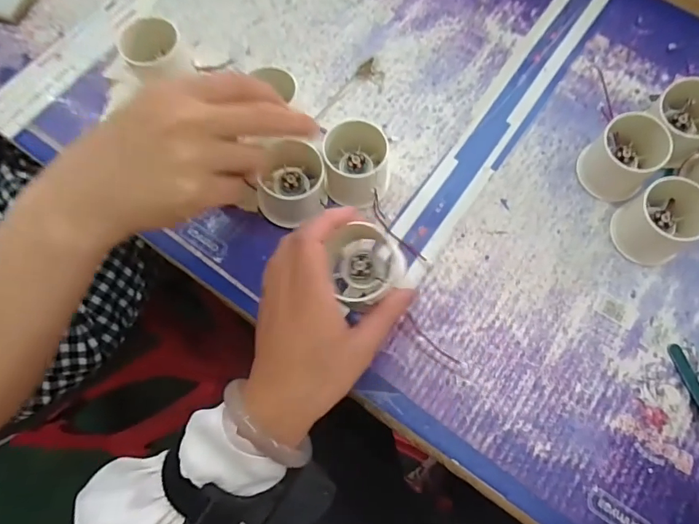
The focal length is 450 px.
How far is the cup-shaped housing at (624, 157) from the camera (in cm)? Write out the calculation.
Edge pixels: (660, 120), (588, 193)
True size ≈ 8.4 cm
Size in pixels = √((660 − 588)² + (193 − 120)²) = 103 px
Distance = focal length × true size / size in pixels = 450 × 8.4 / 103 = 36.7 cm
